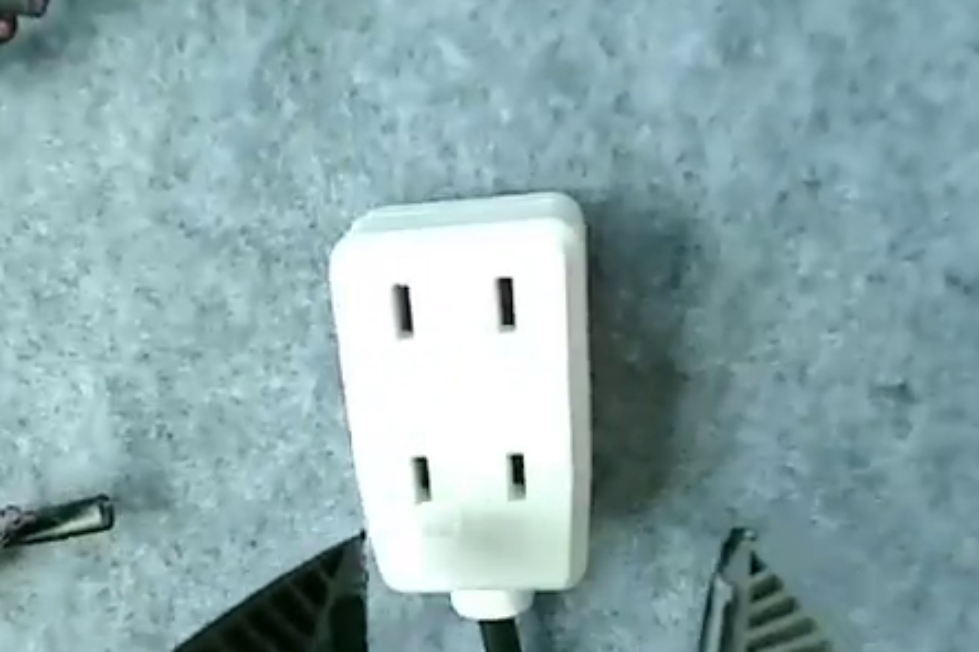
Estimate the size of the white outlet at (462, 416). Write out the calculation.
True size ≈ 5.7 cm
Opposite edges: (457, 201), (467, 617)
Apparent size = √((467 - 457)² + (617 - 201)²) = 416 px
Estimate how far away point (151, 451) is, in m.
0.156
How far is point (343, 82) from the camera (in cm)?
13.0
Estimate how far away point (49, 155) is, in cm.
14.2
